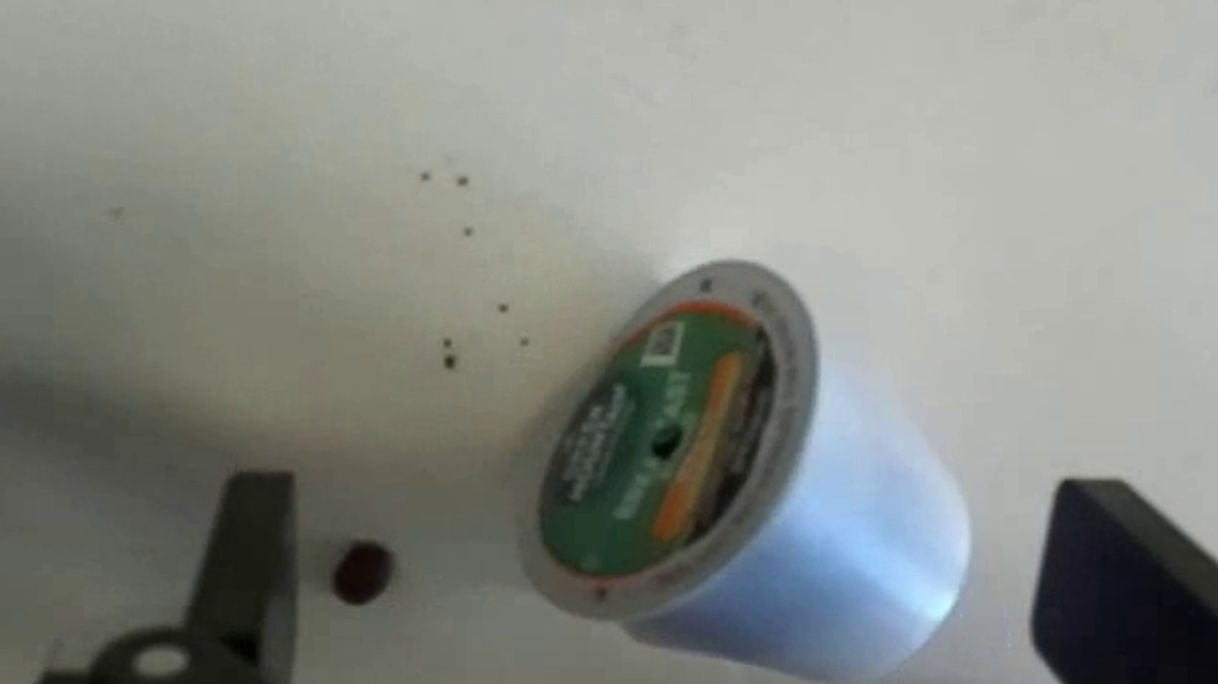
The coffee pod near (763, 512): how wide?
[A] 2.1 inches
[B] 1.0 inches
A
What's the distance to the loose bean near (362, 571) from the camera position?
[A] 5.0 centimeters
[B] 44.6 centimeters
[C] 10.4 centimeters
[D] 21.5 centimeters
D
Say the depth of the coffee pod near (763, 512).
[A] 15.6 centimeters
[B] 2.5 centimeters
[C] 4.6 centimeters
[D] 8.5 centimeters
A
